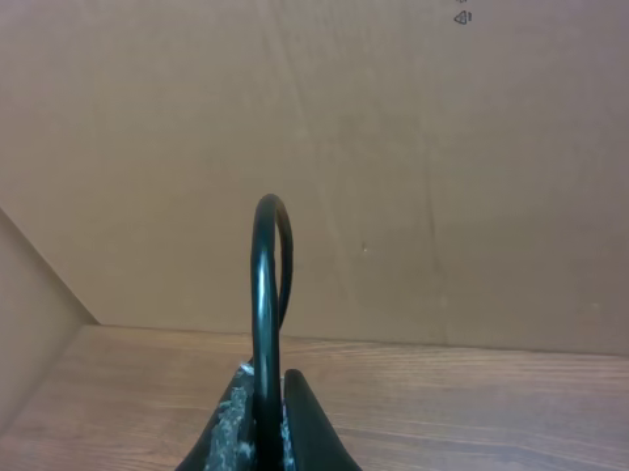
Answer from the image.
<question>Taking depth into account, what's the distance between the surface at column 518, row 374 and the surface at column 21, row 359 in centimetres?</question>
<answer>102</answer>
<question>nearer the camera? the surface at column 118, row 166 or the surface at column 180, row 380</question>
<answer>surface at column 118, row 166</answer>
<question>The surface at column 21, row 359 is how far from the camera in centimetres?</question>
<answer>93</answer>
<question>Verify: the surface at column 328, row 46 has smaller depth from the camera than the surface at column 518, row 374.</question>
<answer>yes</answer>
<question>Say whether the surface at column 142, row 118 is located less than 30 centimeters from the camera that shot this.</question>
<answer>no</answer>
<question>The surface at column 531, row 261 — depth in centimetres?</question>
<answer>58</answer>
